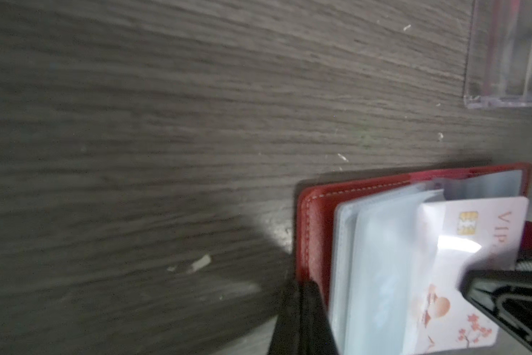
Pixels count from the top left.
[request] Want the pale card at (x=438, y=308) closer to the image centre? Push it from which side, right or left?
[reply] right
[request] Where would you grab the pale card at (x=438, y=308), its right or left side, to pull it in toward the middle of the image?
[reply] left
